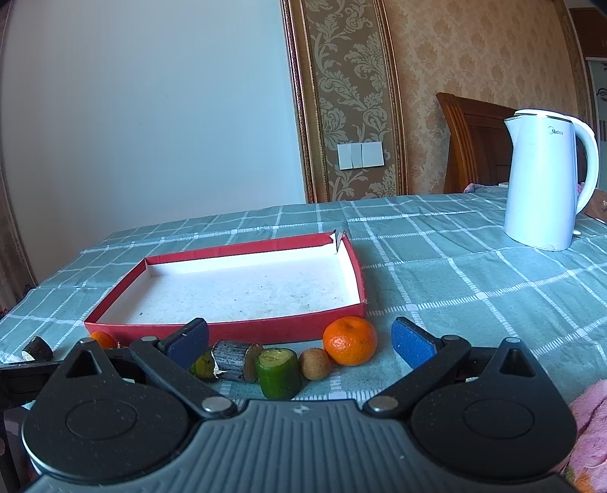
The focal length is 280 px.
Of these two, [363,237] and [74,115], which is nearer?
[363,237]

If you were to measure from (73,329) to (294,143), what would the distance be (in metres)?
0.823

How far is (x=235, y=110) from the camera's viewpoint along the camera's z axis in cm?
82.1

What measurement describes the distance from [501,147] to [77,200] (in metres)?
1.771

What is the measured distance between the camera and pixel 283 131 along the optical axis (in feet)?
2.872

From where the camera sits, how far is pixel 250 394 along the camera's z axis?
0.650 ft

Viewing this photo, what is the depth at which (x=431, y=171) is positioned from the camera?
1.053 meters

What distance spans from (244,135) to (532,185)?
81.1 cm

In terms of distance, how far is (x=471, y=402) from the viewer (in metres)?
0.049

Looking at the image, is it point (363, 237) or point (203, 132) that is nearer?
point (363, 237)

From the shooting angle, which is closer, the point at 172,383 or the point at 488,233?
the point at 172,383

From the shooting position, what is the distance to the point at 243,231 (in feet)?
1.868

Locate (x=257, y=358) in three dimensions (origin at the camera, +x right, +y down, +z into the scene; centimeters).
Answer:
(-3.2, 7.7, 19.7)

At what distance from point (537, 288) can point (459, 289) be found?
0.366 ft

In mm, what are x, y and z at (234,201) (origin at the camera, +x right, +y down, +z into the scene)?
(-223, -171, 929)

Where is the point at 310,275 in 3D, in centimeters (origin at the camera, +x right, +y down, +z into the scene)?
(1.2, 2.9, 36.3)

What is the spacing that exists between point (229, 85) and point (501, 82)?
134.7 cm

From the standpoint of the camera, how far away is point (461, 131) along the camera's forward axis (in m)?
0.916

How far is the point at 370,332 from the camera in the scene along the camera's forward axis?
0.212 metres

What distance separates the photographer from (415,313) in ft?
0.870

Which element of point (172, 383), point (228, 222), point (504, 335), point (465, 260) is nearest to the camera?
point (172, 383)

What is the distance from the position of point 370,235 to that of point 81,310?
0.488 metres

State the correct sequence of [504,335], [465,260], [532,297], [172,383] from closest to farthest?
[172,383] < [504,335] < [532,297] < [465,260]
